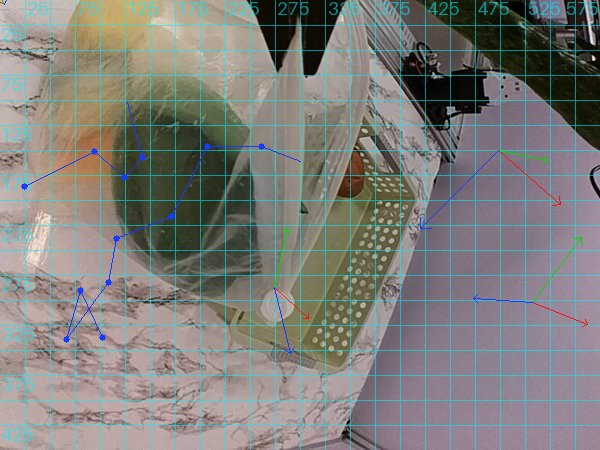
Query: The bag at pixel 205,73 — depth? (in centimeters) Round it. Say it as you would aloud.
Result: Twenty-three centimetres
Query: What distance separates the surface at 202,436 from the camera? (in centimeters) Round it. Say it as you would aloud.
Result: Thirty-seven centimetres
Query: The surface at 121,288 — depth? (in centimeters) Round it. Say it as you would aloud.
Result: Twenty-eight centimetres
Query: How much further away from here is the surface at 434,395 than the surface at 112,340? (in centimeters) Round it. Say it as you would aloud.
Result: Thirty-two centimetres
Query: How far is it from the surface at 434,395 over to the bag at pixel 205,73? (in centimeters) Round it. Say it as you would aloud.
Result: Seventy-one centimetres
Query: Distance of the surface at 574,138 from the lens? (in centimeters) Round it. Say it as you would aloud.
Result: Fifty-six centimetres
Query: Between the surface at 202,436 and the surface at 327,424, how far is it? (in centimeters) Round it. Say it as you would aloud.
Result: Twenty-nine centimetres
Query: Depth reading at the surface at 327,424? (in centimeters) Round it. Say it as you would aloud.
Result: Fifty-seven centimetres
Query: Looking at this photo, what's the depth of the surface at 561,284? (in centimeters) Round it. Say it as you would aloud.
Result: Fifty centimetres
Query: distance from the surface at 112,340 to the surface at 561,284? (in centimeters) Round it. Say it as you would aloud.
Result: Seventy-five centimetres
